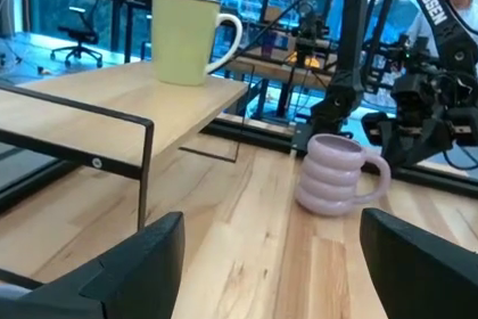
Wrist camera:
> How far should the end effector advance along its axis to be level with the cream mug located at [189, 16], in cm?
Roughly 42.0 cm
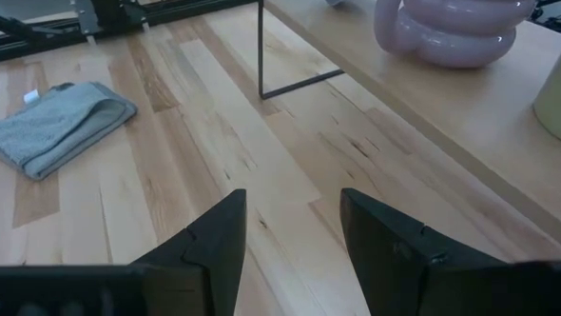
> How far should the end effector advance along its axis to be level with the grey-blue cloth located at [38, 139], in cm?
Roughly 27.4 cm
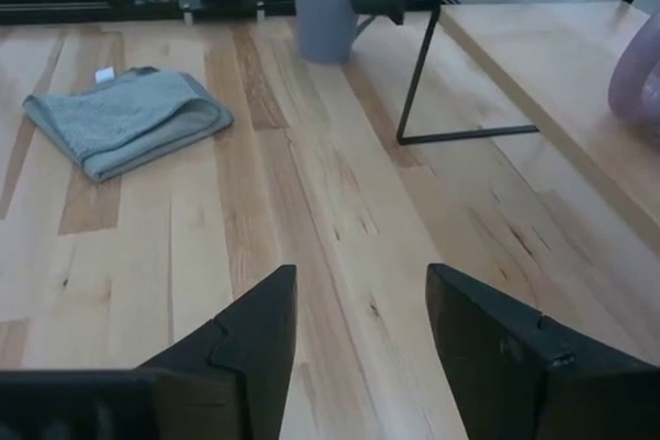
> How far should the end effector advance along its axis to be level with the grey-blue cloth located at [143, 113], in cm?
Roughly 35.1 cm
